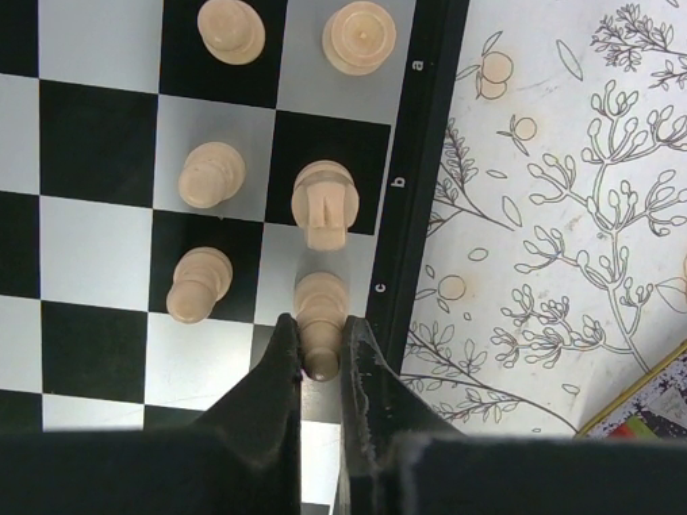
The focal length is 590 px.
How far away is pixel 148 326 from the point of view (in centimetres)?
17.5

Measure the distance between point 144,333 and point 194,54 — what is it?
8.2 centimetres

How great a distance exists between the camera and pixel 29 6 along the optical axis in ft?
0.48

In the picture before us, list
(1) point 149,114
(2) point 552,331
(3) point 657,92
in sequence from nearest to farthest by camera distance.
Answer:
(1) point 149,114
(3) point 657,92
(2) point 552,331

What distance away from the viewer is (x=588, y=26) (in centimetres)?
17.0

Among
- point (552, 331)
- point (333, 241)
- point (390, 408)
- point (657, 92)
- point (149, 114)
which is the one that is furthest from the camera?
point (552, 331)

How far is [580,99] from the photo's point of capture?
176 millimetres

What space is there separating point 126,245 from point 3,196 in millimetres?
36

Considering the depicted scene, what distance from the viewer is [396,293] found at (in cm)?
17.5

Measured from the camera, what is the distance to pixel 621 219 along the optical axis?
0.19m

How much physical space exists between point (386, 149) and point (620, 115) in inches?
2.97

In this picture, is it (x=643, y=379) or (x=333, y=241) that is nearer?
(x=333, y=241)

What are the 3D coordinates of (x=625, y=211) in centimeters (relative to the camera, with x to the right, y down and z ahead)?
(9.0, -1.5, 18.8)

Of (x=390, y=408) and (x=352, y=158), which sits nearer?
(x=390, y=408)

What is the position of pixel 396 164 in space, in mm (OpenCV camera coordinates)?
(15, -26, 163)

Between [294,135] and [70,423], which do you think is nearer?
[294,135]

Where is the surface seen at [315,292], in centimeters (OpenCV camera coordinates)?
(-0.8, 1.0, 16.0)

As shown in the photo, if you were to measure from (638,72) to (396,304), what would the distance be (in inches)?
3.94

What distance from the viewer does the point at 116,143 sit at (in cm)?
15.8

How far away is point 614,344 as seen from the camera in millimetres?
202

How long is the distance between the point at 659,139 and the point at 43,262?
0.619ft

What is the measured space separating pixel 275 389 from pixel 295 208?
6.7 cm

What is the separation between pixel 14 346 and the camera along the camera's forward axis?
0.17 metres
